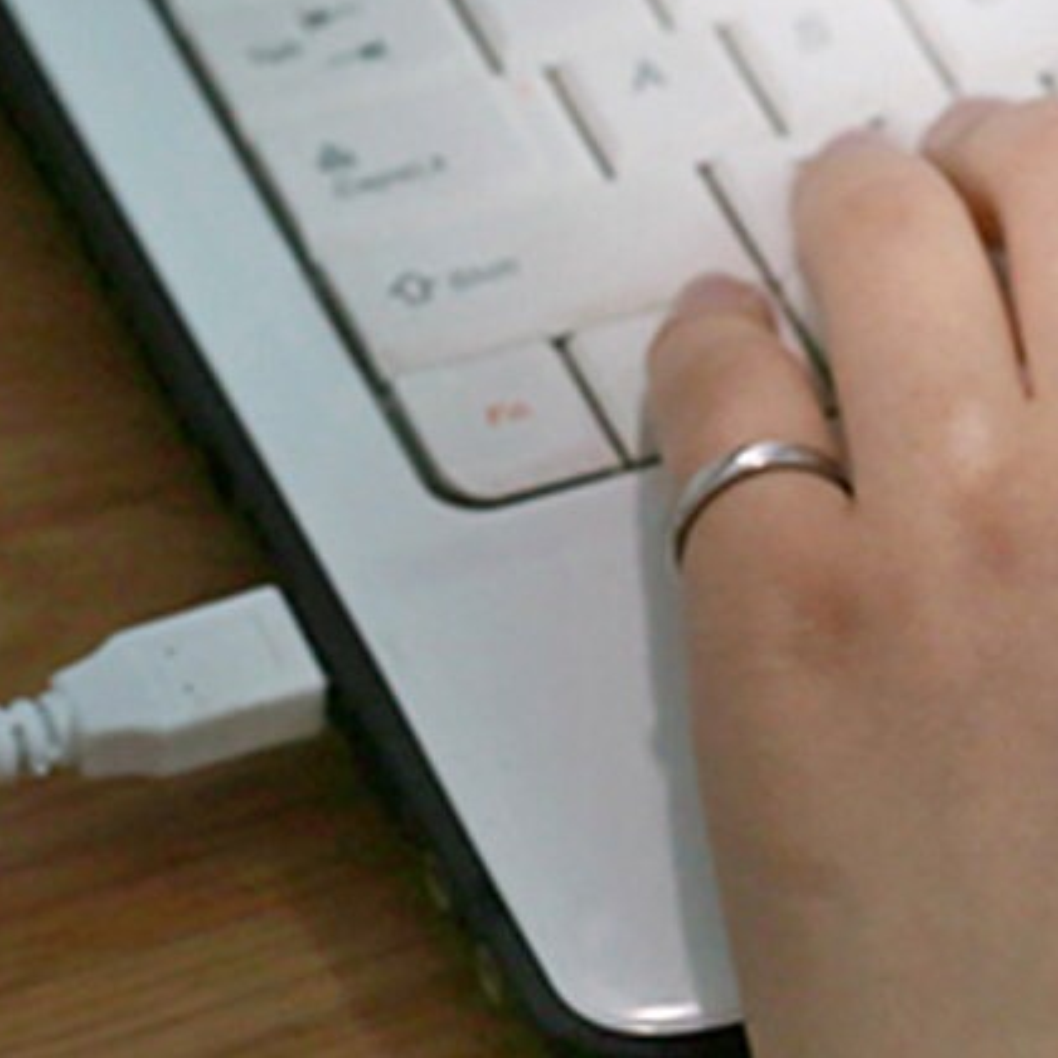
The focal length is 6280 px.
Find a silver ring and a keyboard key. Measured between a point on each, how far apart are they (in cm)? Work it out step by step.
Silver ring: at (746, 472), depth ≈ 68.4 cm
Keyboard key: at (525, 265), depth ≈ 72.0 cm
Offset in the image plane ≈ 3.1 cm
Depth offset = 72.0 − 68.4 = 3.6 cm
Distance = √(offset in the image plane² + depth offset²) = √(3.1² + 3.6²) = 4.8 cm
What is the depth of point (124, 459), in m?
0.72
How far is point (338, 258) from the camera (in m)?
0.72
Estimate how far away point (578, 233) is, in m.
0.72
